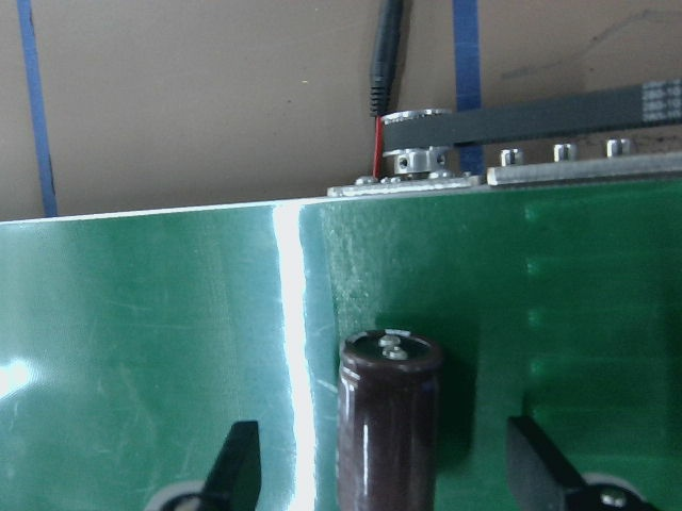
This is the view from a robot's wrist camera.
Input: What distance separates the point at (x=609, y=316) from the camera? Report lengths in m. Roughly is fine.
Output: Roughly 0.14 meters from the viewpoint.
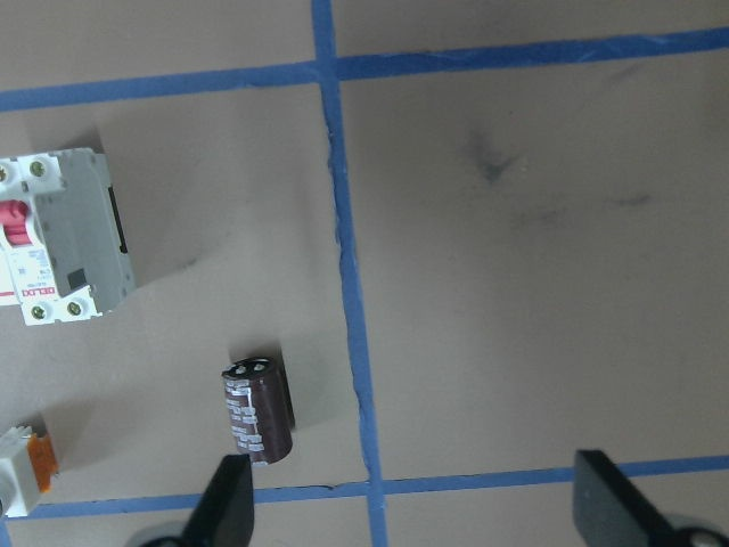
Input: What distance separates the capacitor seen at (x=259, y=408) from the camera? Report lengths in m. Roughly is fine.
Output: Roughly 0.27 meters from the viewpoint.
